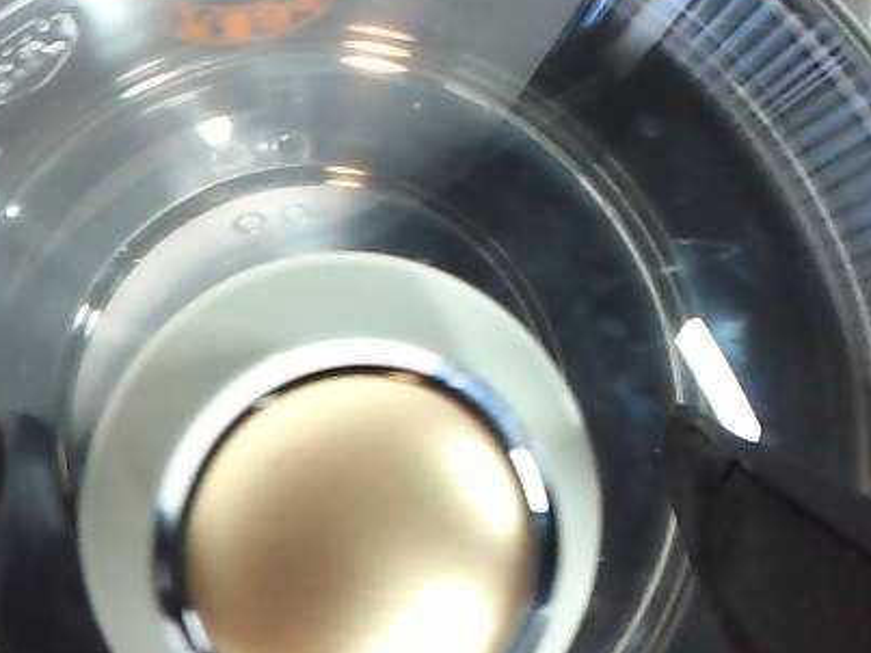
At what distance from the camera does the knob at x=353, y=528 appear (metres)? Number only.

0.107

